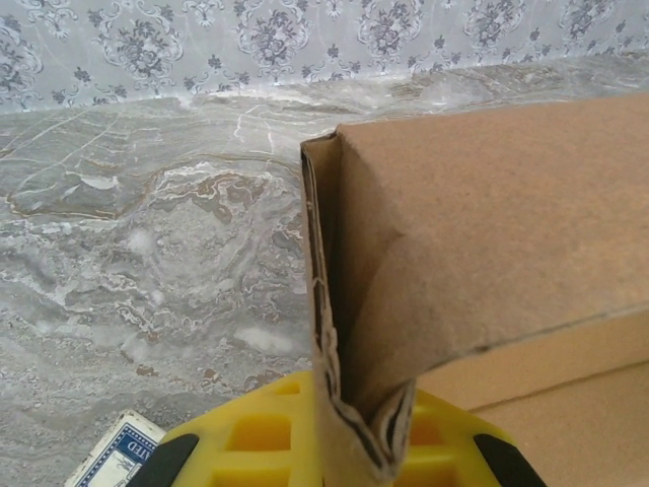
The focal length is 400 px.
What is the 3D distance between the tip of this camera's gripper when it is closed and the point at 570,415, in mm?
152

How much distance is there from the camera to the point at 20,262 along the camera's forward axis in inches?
9.74

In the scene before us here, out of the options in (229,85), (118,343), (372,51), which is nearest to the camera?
(118,343)

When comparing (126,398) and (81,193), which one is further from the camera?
(81,193)

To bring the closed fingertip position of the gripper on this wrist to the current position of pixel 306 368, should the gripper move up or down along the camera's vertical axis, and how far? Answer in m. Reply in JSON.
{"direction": "down", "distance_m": 0.032}

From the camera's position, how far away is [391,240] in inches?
2.71

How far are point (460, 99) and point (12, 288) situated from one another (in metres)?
0.38

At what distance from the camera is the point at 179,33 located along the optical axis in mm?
344

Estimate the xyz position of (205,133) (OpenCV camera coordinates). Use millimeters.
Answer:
(-104, -93, 332)

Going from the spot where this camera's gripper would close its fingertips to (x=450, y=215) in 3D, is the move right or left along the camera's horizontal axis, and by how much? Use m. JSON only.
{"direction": "right", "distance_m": 0.020}

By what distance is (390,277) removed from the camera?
0.07m

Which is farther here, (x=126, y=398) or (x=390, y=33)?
(x=390, y=33)

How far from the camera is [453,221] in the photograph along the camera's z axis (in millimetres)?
67

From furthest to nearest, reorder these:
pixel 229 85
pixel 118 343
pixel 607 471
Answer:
pixel 229 85, pixel 118 343, pixel 607 471

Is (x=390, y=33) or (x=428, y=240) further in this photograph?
(x=390, y=33)

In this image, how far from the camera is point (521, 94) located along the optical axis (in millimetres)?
390

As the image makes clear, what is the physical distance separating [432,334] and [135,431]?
17.2cm

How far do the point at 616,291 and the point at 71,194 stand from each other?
0.33 meters

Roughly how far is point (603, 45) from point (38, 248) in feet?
2.01

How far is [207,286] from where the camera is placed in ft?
0.80

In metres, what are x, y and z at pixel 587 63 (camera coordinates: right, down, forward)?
(0.285, -0.199, 0.434)

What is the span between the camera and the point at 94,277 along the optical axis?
0.798ft

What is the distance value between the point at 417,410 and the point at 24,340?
237mm

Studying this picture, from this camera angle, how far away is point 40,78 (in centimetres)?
34.2

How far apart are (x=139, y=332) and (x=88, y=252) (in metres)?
0.07

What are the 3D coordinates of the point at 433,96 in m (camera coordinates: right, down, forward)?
(0.100, -0.141, 0.381)

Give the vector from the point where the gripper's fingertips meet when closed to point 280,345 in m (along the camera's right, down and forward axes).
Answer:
(-0.029, 0.022, 0.129)
